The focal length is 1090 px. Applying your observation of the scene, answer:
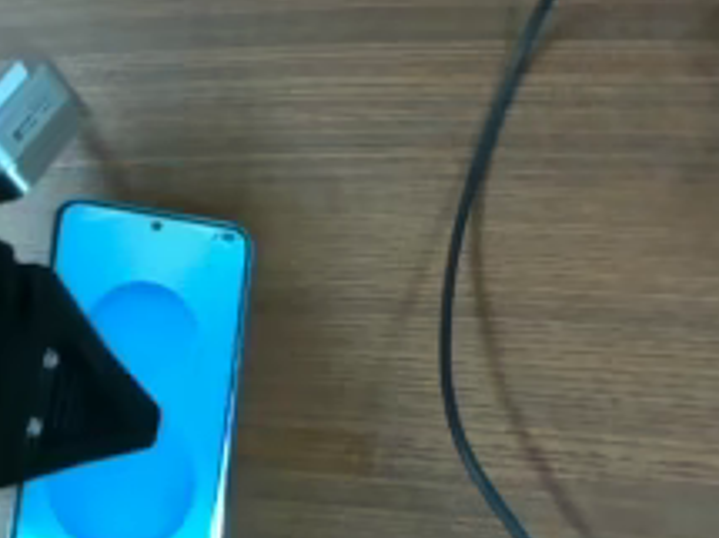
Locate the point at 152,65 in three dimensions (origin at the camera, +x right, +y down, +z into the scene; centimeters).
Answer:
(-8.0, -7.7, 42.1)

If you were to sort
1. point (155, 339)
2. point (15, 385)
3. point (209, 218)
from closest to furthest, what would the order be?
point (15, 385), point (155, 339), point (209, 218)

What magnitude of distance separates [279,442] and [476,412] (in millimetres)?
69

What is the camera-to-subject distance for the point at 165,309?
36.4 centimetres

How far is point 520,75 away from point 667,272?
87mm

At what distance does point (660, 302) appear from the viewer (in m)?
0.373

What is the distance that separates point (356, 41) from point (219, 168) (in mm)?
69

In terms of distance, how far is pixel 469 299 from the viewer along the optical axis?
0.382 metres

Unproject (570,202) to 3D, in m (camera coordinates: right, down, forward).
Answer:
(0.072, -0.022, 0.386)

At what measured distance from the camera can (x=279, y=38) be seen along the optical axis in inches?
16.38

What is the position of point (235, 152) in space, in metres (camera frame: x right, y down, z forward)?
(-0.047, -0.043, 0.407)

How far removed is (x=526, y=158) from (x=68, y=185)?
0.561 ft

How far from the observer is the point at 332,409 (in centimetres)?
37.9

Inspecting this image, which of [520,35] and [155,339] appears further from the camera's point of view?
[520,35]

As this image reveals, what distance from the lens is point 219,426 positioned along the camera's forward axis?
36.0 centimetres

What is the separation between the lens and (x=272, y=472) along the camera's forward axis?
376 millimetres

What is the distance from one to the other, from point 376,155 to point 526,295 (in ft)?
0.244

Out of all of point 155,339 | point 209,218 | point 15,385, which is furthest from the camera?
point 209,218

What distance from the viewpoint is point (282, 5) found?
419 mm

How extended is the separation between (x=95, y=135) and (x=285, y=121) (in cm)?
7.5

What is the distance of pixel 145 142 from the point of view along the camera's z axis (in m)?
0.414
